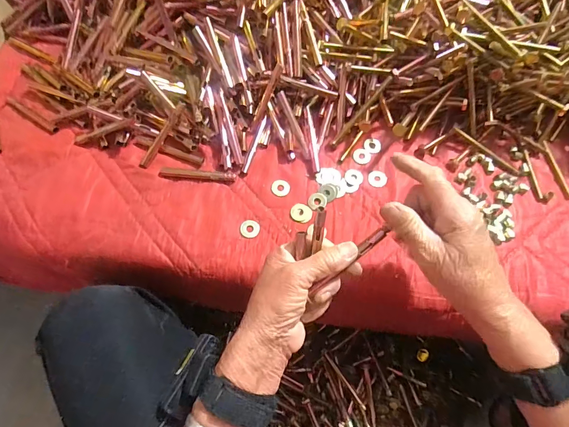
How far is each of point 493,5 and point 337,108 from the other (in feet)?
0.727

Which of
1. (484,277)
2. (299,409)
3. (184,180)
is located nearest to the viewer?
(484,277)

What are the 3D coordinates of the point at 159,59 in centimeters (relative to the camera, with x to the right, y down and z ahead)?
(-15.3, -18.8, 44.4)

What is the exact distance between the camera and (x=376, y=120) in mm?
480

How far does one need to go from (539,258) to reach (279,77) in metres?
0.366

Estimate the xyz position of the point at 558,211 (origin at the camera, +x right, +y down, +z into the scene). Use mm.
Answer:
(328, -2, 434)

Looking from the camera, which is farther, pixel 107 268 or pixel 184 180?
pixel 184 180

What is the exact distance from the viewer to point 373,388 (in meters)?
0.577

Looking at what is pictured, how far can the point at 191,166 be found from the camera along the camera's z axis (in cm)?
44.1

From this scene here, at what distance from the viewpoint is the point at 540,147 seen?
46.9 centimetres

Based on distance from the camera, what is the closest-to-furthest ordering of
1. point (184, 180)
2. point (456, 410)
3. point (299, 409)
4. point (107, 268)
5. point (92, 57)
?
point (107, 268) < point (184, 180) < point (92, 57) < point (299, 409) < point (456, 410)

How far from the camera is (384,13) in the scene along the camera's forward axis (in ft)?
1.465

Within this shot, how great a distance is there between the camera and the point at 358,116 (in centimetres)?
44.7

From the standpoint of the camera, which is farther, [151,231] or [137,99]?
[137,99]

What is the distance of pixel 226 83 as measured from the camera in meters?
0.442

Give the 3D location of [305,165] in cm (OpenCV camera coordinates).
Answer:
(2.6, -6.0, 44.8)

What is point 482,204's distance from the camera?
42.6 centimetres

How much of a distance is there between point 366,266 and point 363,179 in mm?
111

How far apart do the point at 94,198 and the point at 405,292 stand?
36.5cm

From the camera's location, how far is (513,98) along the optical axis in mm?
470

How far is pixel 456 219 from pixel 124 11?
462 millimetres

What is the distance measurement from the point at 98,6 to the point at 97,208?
0.282m

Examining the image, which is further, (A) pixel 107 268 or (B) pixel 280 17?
(B) pixel 280 17
